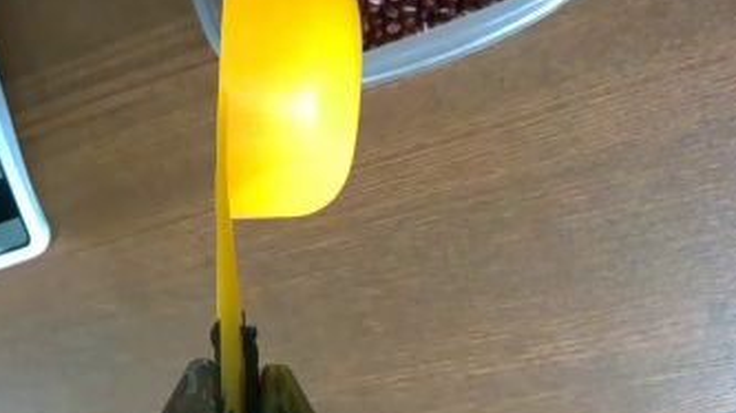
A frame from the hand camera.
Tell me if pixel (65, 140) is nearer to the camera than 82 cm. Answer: Yes.
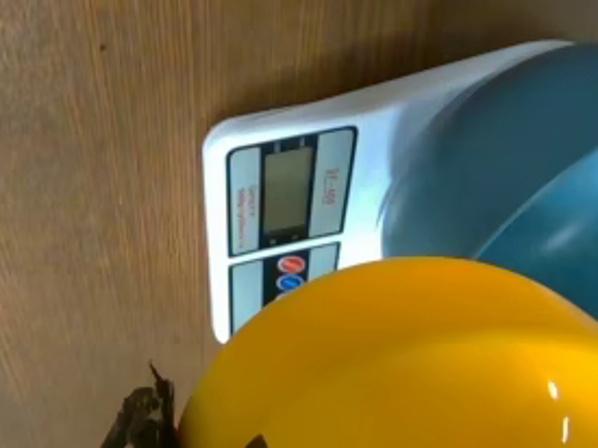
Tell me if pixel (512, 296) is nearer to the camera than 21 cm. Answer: Yes.
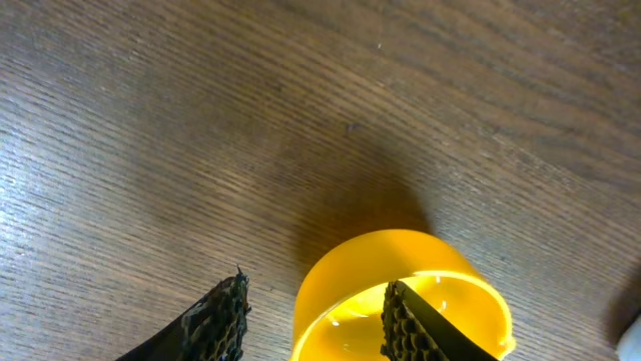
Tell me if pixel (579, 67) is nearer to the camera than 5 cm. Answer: No.
